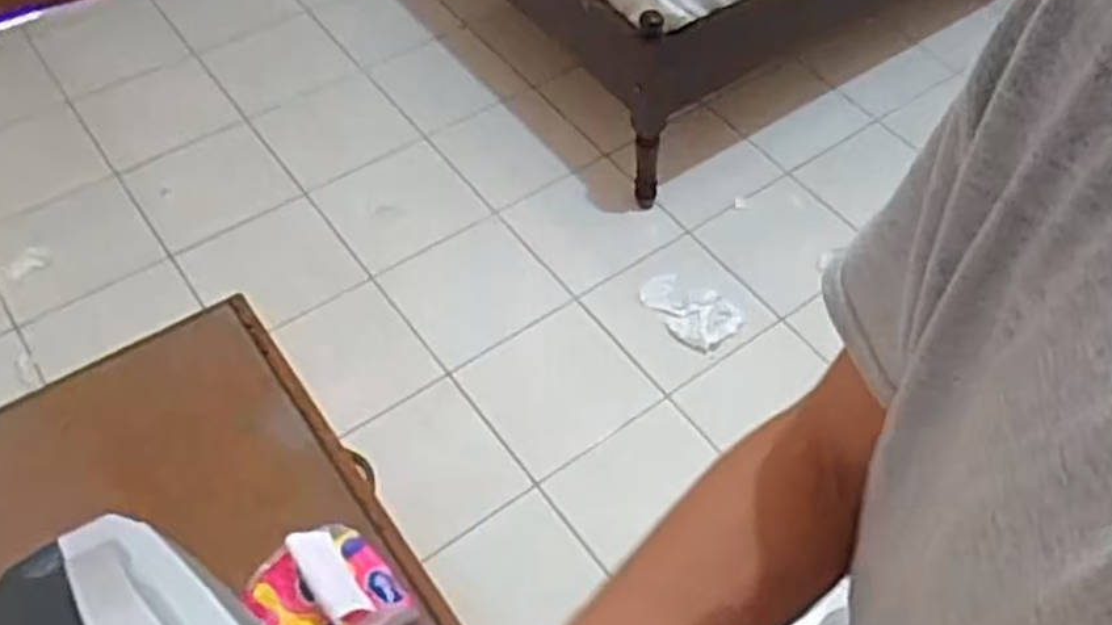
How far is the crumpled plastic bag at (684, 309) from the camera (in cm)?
189.7
